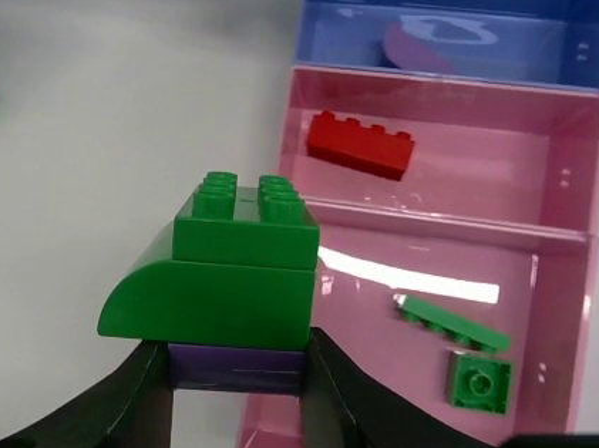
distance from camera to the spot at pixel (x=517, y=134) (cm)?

37.1cm or so.

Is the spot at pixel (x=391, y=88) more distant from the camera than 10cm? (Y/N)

Y

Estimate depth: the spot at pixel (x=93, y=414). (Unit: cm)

Estimated at 8.2cm.

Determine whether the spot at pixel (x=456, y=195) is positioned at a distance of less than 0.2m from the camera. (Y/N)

N

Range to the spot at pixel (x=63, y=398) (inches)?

It's 14.8in away.

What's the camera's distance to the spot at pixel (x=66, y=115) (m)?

The camera is 0.400m from the spot at pixel (x=66, y=115).

